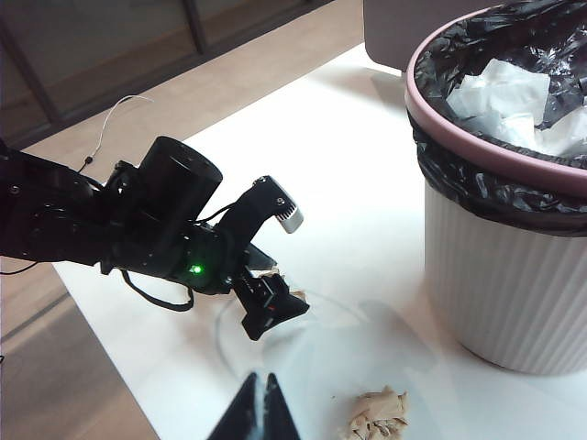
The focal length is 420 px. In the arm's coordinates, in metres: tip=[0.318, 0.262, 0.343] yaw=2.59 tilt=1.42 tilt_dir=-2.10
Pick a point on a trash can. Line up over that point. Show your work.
Trash can: at (506, 203)
Spot straight below the gripper: below the picture
Offset right in the picture ≈ 0.109 m
Offset up in the picture ≈ 0.130 m
Picture right, in the arm's axes = (cos(yaw), sin(yaw)) = (cos(2.59), sin(2.59)) = (-0.852, 0.524)
Picture up, in the arm's axes = (-sin(yaw), cos(yaw)) = (-0.524, -0.852)
Move = offset right × picture right + offset up × picture up = 0.109 × (-0.852, 0.524) + 0.130 × (-0.524, -0.852) = (-0.161, -0.054) m
Goal = tip + move = (0.318, 0.262) + (-0.161, -0.054) = (0.157, 0.208) m
Length of the move = √((-0.161)² + (-0.054)²) = 0.170 m
Already lined up (within 0.02 m)? 0.170 ≥ 0.02, so no
